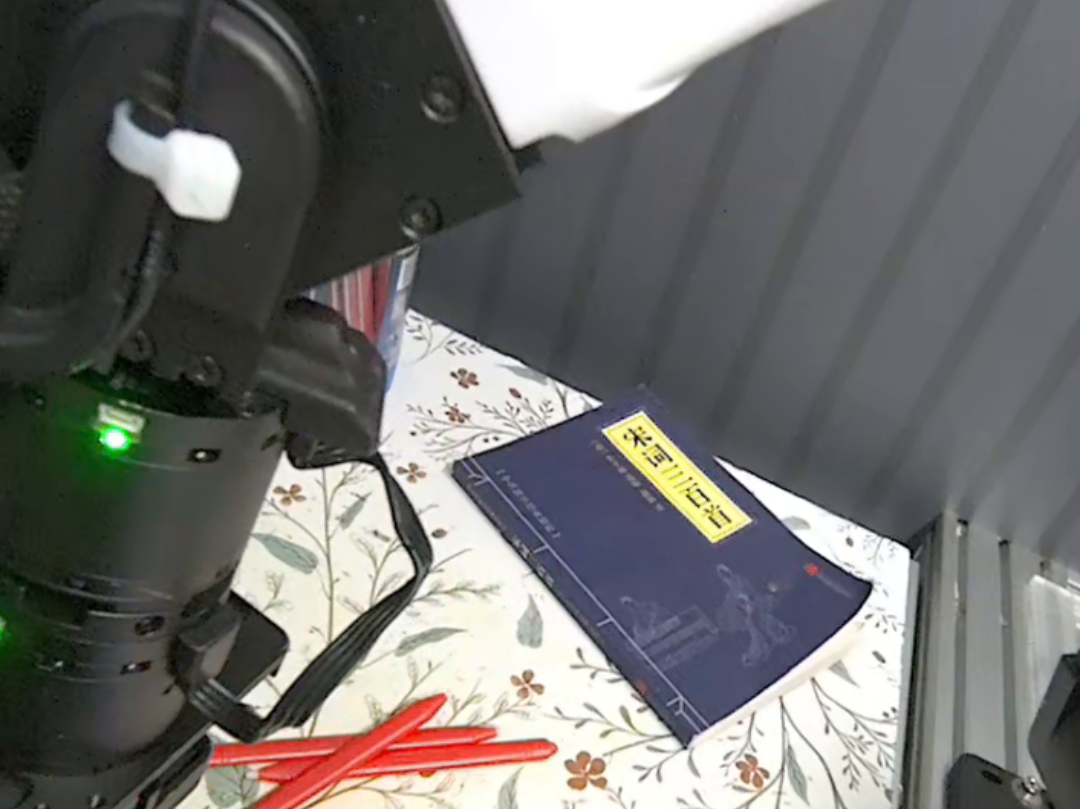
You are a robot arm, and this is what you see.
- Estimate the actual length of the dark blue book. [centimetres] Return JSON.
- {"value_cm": 18.0}
